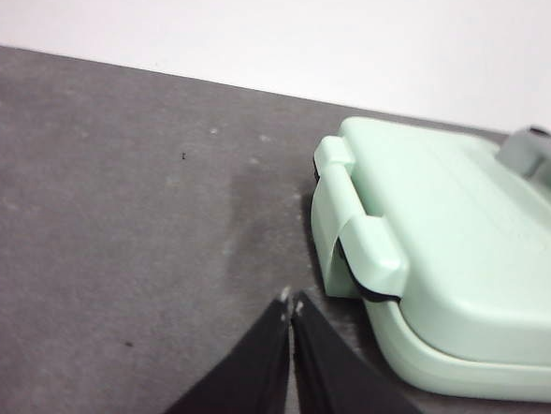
please estimate depth for the spot at (54, 147)
Reply in plain English.
Along the camera's viewing axis, the spot at (54, 147) is 0.422 meters out.
the camera and the spot at (416, 256) less than 0.1 meters apart? (yes/no)
no
Please tell me the depth of the spot at (34, 299) as seen from the camera. Reply in plain English.
The camera is separated from the spot at (34, 299) by 0.266 meters.
